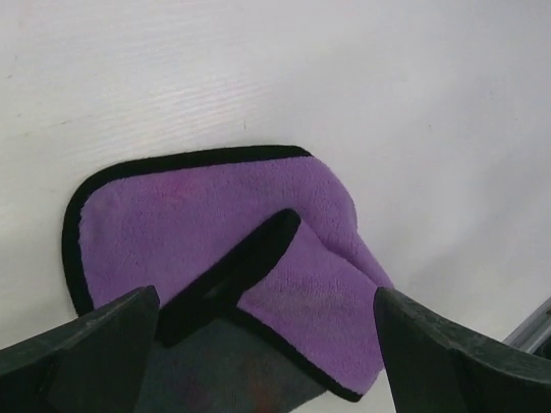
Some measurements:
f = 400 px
Prompt: how far is the purple towel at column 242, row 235 in front of gripper along the direction its pointing
(Unit: mm) Number only.
Response: 79

Prompt: The purple towel - right of the hand or not? Reply YES or NO.
Response: NO

